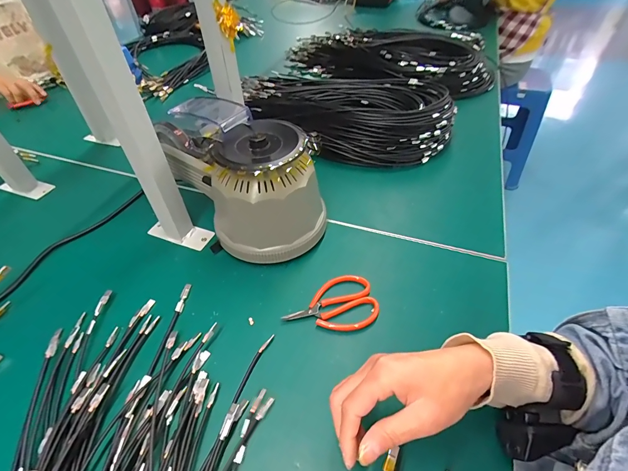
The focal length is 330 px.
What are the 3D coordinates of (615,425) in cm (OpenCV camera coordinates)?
(25.1, 15.8, 27.6)

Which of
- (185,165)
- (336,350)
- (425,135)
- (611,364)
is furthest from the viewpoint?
(425,135)

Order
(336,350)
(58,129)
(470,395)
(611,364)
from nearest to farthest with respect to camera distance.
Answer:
1. (470,395)
2. (611,364)
3. (336,350)
4. (58,129)

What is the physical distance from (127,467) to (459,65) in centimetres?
96.1

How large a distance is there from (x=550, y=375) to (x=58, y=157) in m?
0.830

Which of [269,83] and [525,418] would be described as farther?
[269,83]

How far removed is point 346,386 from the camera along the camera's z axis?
27.4cm

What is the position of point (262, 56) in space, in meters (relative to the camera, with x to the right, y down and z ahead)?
(-0.185, -0.644, 1.194)

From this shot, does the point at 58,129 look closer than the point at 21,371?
No

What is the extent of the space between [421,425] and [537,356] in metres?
0.124

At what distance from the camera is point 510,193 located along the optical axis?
5.580ft

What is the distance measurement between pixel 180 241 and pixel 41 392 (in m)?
0.229

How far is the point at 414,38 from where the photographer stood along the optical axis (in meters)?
0.937

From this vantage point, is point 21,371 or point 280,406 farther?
point 21,371

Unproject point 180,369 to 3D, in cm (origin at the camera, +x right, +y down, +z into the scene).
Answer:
(-14.3, 14.4, 35.5)

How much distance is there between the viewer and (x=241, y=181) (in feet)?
1.291

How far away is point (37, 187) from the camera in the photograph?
58.5cm

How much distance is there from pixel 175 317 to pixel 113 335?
0.070 meters

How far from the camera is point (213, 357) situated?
0.368 metres

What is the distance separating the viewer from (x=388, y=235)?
487 millimetres

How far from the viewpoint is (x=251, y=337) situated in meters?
0.386

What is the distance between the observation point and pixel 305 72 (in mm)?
929

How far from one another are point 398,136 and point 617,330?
40.9cm
